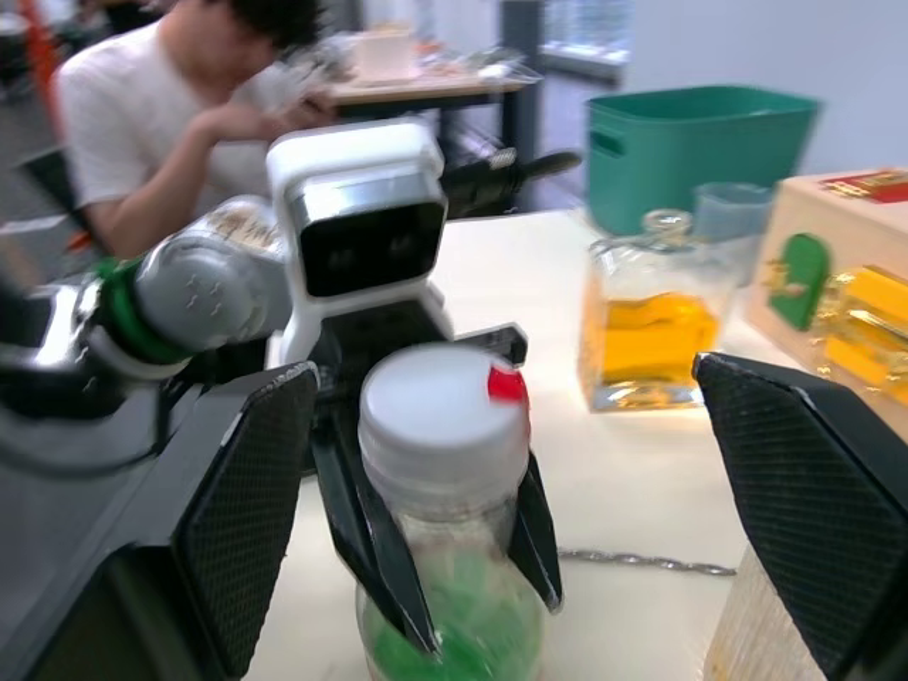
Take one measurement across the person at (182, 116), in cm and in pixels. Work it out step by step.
True size ≈ 40.2 cm
Edge pixels: (70, 168), (290, 67)
Apparent size = sqrt((290 - 70)^2 + (168 - 67)^2) = 242 px
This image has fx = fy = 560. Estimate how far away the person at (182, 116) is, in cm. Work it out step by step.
Distance = focal length * true size / apparent size = 560 * 40.2 / 242 = 93.0 cm
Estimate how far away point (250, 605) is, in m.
0.070
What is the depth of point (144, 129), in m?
0.882
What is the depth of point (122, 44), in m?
0.866
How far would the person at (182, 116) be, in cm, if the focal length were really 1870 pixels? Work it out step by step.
Distance = focal length * true size / apparent size = 1870 * 40.2 / 242 = 310.6 cm
